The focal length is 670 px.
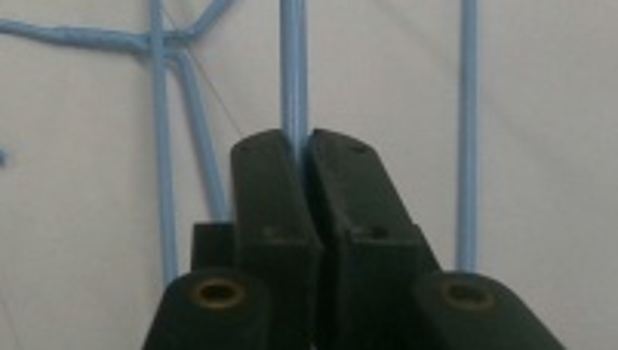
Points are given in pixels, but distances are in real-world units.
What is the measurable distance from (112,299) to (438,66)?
0.138m

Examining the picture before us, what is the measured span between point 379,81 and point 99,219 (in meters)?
0.108

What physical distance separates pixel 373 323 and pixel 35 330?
0.151 m

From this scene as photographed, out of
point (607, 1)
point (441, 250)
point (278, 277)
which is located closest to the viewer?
point (278, 277)

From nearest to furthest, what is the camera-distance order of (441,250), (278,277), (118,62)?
(278,277) < (441,250) < (118,62)

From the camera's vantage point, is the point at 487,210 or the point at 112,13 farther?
the point at 112,13

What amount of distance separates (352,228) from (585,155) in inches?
6.88

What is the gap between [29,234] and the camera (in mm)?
208

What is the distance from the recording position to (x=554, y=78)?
0.243 meters

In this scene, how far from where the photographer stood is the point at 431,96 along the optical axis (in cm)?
23.8

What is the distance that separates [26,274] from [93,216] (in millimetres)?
28

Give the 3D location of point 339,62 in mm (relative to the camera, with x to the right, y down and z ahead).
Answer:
(10, -41, 243)

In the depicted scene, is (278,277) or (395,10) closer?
(278,277)

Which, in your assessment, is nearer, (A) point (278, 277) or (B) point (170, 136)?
(A) point (278, 277)

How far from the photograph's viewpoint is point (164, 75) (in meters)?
0.237

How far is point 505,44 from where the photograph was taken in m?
0.249

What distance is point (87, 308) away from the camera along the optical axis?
7.82 inches

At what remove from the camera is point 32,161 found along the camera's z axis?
8.67 inches

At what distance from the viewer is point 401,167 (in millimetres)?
225

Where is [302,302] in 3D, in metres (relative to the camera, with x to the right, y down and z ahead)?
(-0.001, 0.014, 0.076)

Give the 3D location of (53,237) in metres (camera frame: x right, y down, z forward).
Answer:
(-0.082, 0.020, 0.208)

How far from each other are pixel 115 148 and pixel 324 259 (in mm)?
159

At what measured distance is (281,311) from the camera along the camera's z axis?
0.075m
